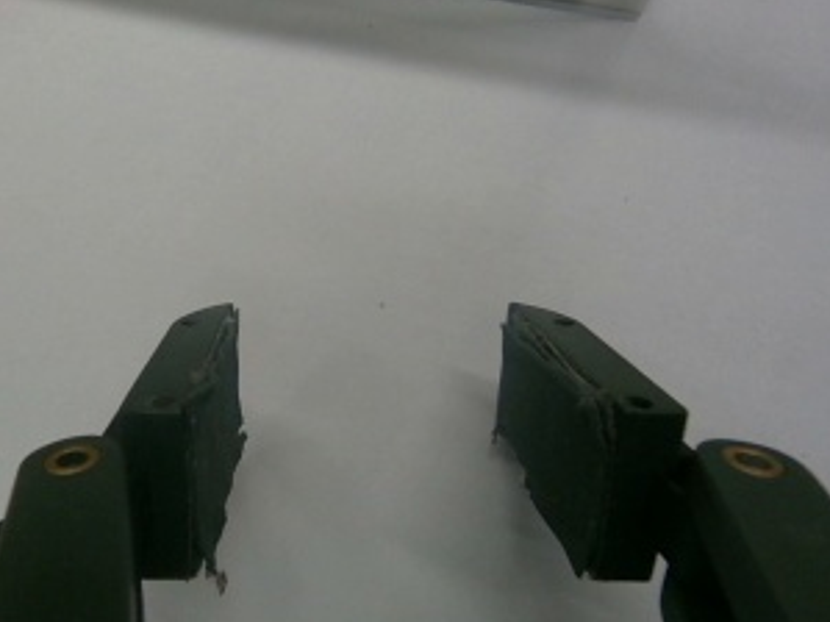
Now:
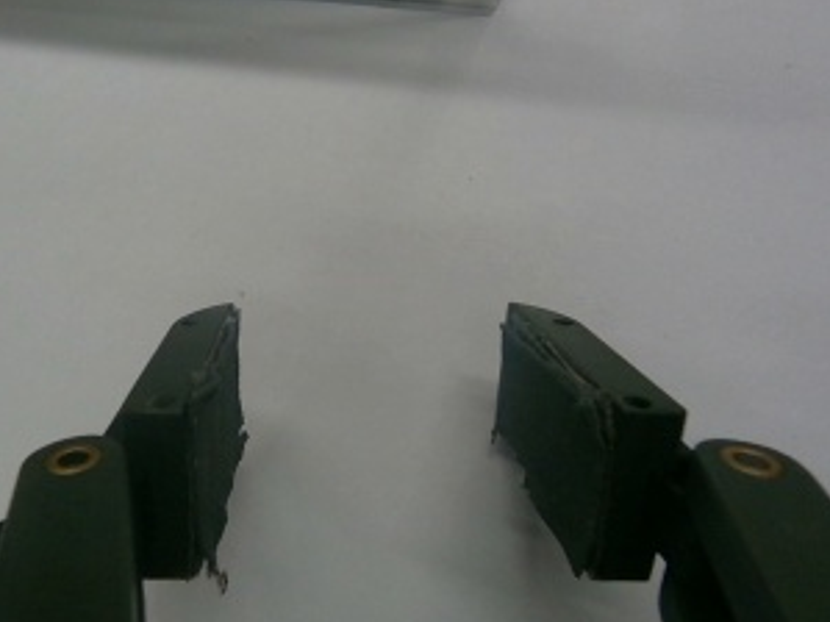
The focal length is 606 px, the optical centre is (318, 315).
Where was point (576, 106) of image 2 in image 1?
[737, 128]
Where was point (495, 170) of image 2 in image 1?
[653, 192]
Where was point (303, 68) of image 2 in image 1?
[432, 62]
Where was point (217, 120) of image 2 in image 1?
[341, 112]
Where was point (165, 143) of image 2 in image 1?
[285, 132]
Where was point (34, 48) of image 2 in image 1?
[136, 19]
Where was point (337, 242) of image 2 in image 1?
[482, 257]
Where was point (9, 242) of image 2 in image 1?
[120, 227]
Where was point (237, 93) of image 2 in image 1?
[360, 84]
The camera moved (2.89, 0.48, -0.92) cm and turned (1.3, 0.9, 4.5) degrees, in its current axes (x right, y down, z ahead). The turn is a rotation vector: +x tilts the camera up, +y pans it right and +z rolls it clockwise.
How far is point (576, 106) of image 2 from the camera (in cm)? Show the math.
In image 1: (737, 128)
Lens distortion: small
Corrected for the turn = (737, 128) rotated by (-1.3, -0.9, -4.5) degrees = (705, 114)
Parallax in x = 705 - 576 = 129 px
Pixels from centre = 705 - 318 = 387 px
Depth = (focal length * move right - pixels from centre * move ahead) / parallax = (606 * 2.89 - 387 * (-0.92)) / 129 = (1751.34 - (-356.04)) / 129 = 2107.38 / 129 = 16.3 cm
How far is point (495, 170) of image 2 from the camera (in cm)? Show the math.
In image 1: (653, 192)
Lens distortion: small
Corrected for the turn = (653, 192) rotated by (-1.3, -0.9, -4.5) degrees = (629, 182)
Parallax in x = 629 - 495 = 134 px
Pixels from centre = 629 - 318 = 311 px
Depth = (focal length * move right - pixels from centre * move ahead) / parallax = (606 * 2.89 - 311 * (-0.92)) / 134 = (1751.34 - (-286.12)) / 134 = 2037.46 / 134 = 15.2 cm
